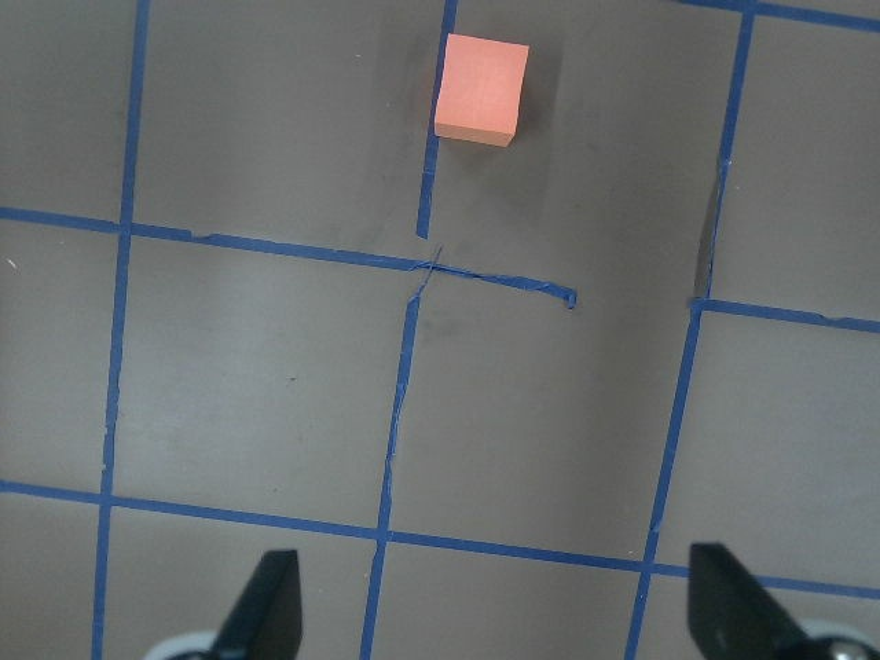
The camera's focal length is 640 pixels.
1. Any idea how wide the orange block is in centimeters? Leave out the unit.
5.6
